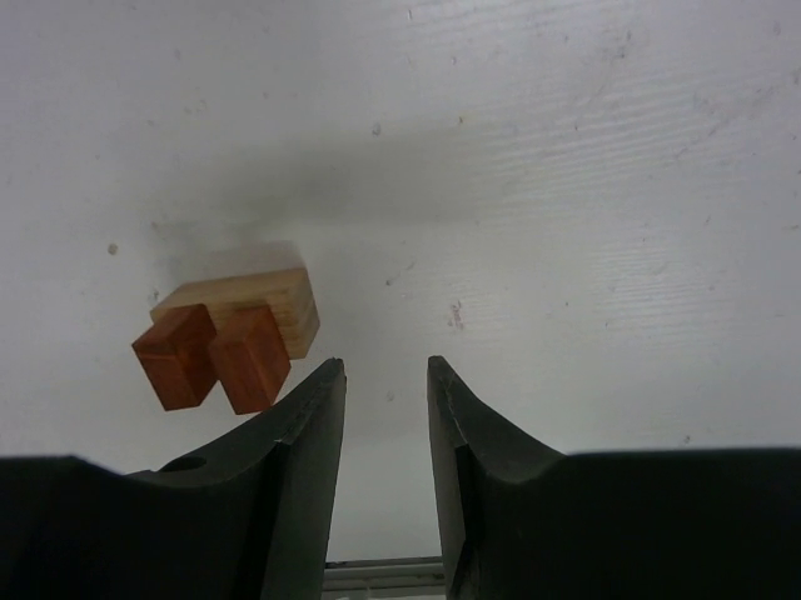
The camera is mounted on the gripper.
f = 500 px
**Question:** Can you confirm the light tan oblong block at (257, 295) lies to the right of the end effector? Yes or no?
**Answer:** No.

**Question:** What is the forward (approach-axis) distance from the jaw tips to the light tan oblong block at (257, 295)? No need to be exact.
**Answer:** Moving straight along its axis, the tool tip reaches the level of the light tan oblong block at (257, 295) after 2 inches.

